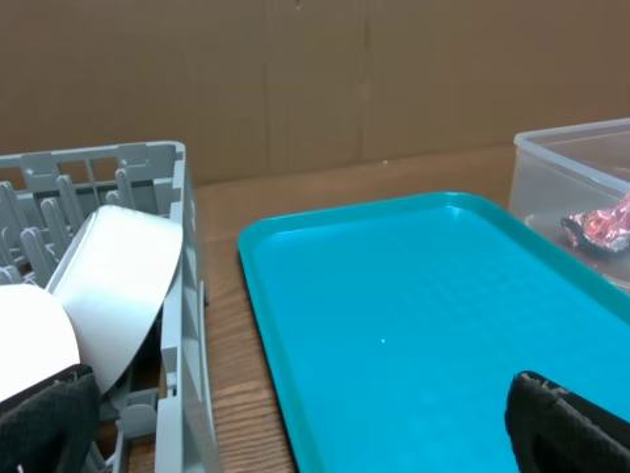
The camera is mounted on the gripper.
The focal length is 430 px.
<question>Is the gap between the camera and pixel (x=281, y=373) smaller than 0.1 meters?</question>
<answer>No.</answer>
<question>Estimate how far from the lens pixel (x=12, y=302) is. [metres] Leave out the unit.</question>
<answer>0.191</answer>
<question>What's the spatial distance between pixel (x=436, y=227) and pixel (x=173, y=351) (metres)? Leave out the unit.</question>
<answer>0.359</answer>
<question>Can you tell if pixel (x=173, y=351) is more than 0.3 meters away from the camera?</question>
<answer>No.</answer>
<question>What's the distance from my viewpoint to pixel (x=436, y=227) (metres)? Leave out the unit.</question>
<answer>0.482</answer>
<question>Does the gap between the lens and pixel (x=318, y=76) exceed 0.34 meters?</question>
<answer>Yes.</answer>
<question>Depth estimate for pixel (x=562, y=22), please. [metres] Leave out the unit.</question>
<answer>0.662</answer>
